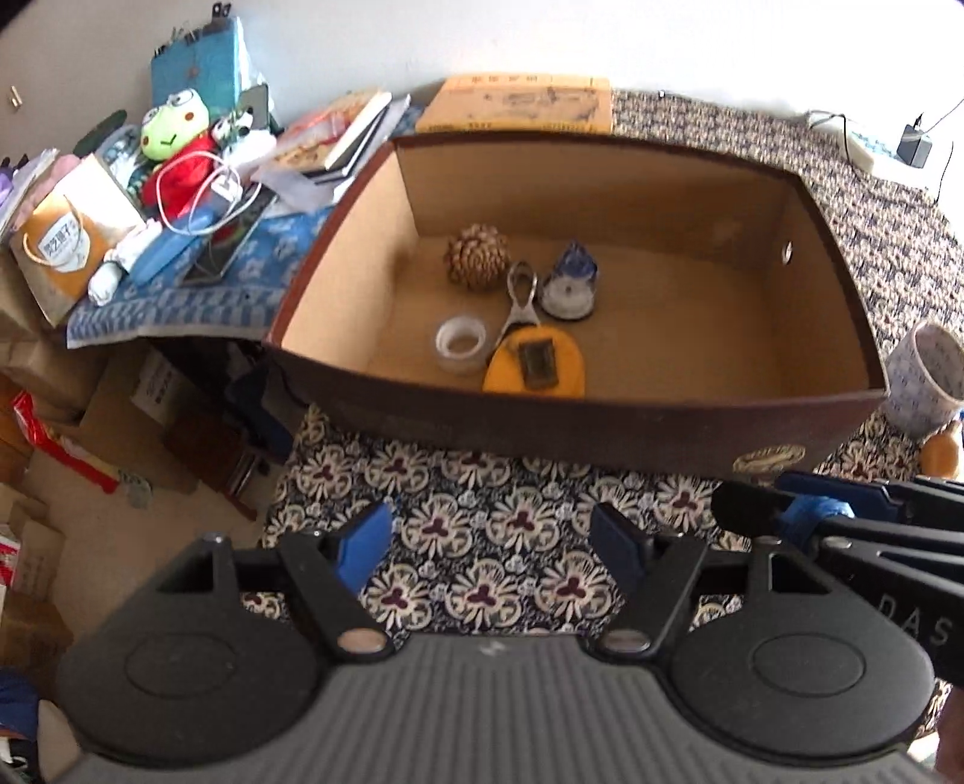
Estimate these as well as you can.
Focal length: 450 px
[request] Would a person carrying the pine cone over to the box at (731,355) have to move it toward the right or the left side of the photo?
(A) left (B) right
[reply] (B) right
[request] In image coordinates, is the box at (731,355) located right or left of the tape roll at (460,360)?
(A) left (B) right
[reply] (B) right
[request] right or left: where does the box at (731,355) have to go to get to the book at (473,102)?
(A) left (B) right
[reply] (A) left
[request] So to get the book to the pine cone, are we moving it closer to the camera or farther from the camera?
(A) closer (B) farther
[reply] (A) closer
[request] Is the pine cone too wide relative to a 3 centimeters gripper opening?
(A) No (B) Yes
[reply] (B) Yes
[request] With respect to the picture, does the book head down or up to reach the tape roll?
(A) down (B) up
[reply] (A) down
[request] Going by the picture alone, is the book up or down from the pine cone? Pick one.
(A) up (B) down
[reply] (A) up
